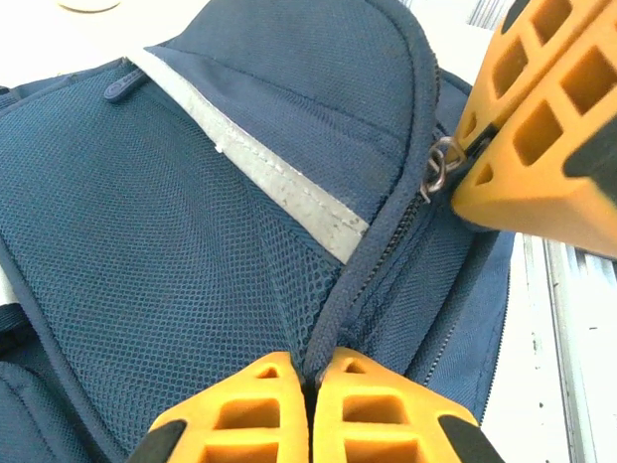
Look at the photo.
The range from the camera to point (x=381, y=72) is 0.088 meters.
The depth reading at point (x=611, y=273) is 0.306 meters.
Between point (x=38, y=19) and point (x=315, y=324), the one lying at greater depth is point (x=38, y=19).
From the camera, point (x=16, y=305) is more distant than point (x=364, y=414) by 0.065 meters.
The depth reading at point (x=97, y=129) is 0.188 meters.
